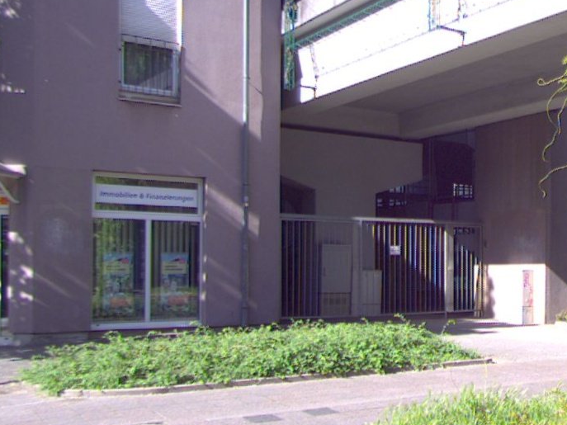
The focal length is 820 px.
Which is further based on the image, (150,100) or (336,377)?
(150,100)

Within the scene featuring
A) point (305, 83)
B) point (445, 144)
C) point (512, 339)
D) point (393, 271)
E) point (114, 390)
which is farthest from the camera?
point (445, 144)

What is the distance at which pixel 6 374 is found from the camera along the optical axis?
1095 cm

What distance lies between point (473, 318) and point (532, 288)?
4.77ft

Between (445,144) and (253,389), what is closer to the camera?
(253,389)

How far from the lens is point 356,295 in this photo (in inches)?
673

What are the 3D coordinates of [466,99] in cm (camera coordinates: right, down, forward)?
(392, -236, 1743)

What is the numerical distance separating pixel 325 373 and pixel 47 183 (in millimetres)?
6708

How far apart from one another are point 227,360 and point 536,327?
7792 millimetres

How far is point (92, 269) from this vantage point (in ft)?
50.6

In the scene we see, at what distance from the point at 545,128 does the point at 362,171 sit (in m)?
4.54

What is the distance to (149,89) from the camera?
1545 centimetres

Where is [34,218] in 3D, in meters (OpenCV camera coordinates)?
(-3.87, 0.12, 14.49)

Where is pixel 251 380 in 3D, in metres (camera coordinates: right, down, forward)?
(-0.34, 1.81, 9.47)

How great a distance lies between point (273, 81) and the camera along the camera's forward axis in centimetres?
1635

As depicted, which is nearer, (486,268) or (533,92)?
(533,92)

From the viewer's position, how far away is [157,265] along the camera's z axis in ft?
52.0

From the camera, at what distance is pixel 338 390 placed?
891 cm

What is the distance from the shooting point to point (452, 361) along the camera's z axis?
10.6 meters

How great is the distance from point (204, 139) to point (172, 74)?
3.98 ft

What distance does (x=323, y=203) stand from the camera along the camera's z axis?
1896cm

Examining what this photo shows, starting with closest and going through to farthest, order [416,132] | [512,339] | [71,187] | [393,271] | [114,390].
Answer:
[114,390]
[512,339]
[71,187]
[416,132]
[393,271]

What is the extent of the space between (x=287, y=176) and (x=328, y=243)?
5.46 feet
